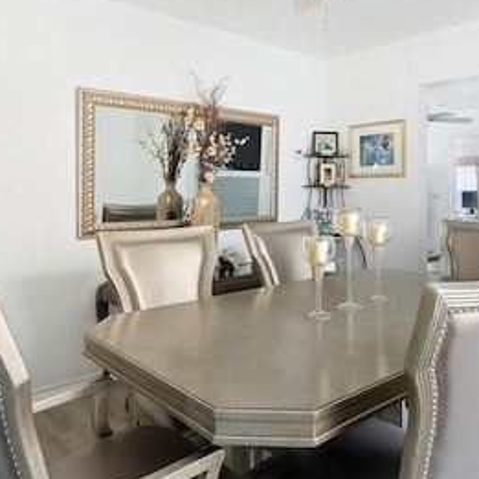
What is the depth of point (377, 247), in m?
1.910
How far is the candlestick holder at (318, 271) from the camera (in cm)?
172.2
